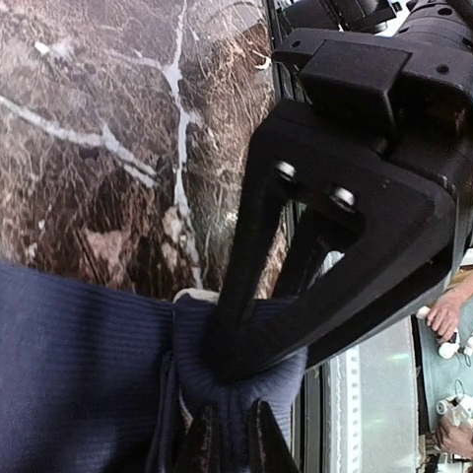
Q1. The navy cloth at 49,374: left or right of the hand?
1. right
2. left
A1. 2

